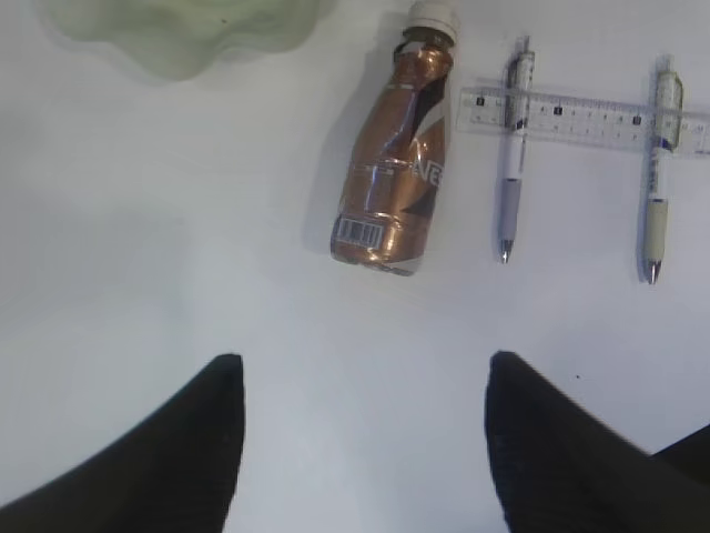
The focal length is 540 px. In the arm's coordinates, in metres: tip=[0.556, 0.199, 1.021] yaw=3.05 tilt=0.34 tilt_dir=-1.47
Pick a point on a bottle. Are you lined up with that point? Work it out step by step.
Bottle: at (393, 179)
Going straight down, the gripper lands at: (385, 283)
Gap right in the picture ≈ 0.004 m
Gap up in the picture ≈ 0.066 m
Picture right, in the arm's axes = (cos(yaw), sin(yaw)) = (cos(3.05), sin(3.05)) = (-0.996, 0.091)
Picture up, in the arm's axes = (-sin(yaw), cos(yaw)) = (-0.091, -0.996)
Move = gap right * picture right + gap up * picture up = 0.004 * (-0.996, 0.091) + 0.066 * (-0.091, -0.996) = (-0.010, -0.065) m
Goal = tip + move = (0.556, 0.199) + (-0.010, -0.065) = (0.546, 0.134) m
Distance to move = sqrt((-0.010)^2 + (-0.065)^2) = 0.066 m
Lined up (within 0.02 m)? 0.066 >= 0.02, so no
